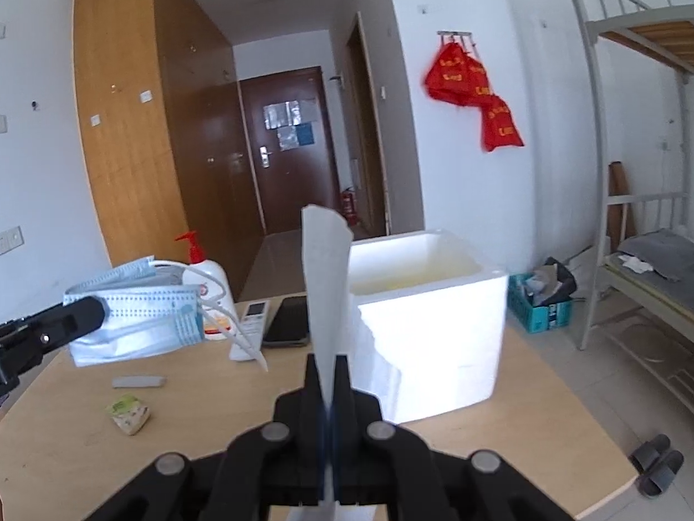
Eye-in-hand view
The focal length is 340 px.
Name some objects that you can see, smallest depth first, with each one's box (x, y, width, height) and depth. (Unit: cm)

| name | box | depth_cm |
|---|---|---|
| white foam box | [346, 230, 161, 193] | 29.8 |
| white pump bottle | [176, 231, 60, 110] | 54.1 |
| black smartphone | [262, 296, 47, 51] | 57.7 |
| white remote control | [229, 300, 40, 61] | 58.7 |
| red bag | [424, 41, 68, 65] | 133.1 |
| red bag | [482, 95, 42, 57] | 146.1 |
| teal plastic crate | [508, 272, 65, 61] | 154.2 |

